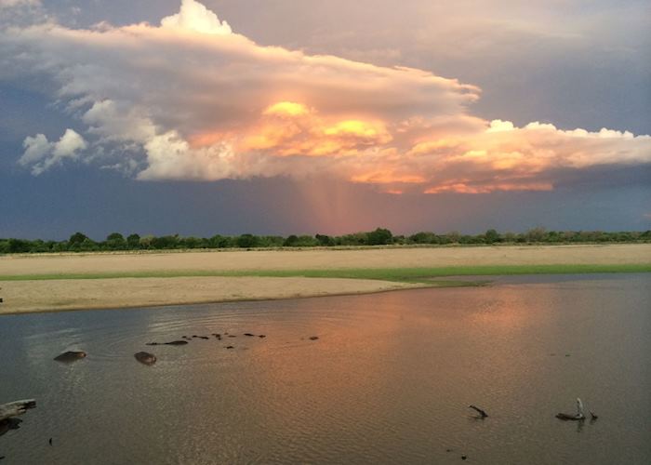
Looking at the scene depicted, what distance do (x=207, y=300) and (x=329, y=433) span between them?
2547 centimetres

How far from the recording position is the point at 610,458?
39.1ft

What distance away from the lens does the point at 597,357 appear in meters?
20.4

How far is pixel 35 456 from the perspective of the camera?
12484 millimetres

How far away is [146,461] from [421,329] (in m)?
16.3

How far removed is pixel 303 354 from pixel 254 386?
4.36 meters

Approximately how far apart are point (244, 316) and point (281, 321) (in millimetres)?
2969

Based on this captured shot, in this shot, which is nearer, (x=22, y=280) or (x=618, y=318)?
(x=618, y=318)

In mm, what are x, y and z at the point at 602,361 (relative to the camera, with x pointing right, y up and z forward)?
(9679, -4506, 19844)

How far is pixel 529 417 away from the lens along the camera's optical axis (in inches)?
565

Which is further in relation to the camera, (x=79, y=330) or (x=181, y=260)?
(x=181, y=260)

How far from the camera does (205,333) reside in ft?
86.5

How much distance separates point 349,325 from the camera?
90.7 feet

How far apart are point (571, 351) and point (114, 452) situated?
1654cm

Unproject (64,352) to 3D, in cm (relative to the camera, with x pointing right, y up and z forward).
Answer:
(-1028, -475, 2236)

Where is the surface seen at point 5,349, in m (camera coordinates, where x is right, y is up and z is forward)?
(-13.35, -4.86, 23.64)

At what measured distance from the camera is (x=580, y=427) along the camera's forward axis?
1361cm

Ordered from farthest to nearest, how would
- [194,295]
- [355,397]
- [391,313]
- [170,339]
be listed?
[194,295] → [391,313] → [170,339] → [355,397]

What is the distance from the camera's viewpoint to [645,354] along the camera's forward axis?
816 inches

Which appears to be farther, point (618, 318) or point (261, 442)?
point (618, 318)

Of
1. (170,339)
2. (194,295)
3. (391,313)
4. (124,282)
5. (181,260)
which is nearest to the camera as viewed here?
(170,339)

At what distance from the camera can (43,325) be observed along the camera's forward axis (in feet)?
95.9

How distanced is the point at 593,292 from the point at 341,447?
1256 inches
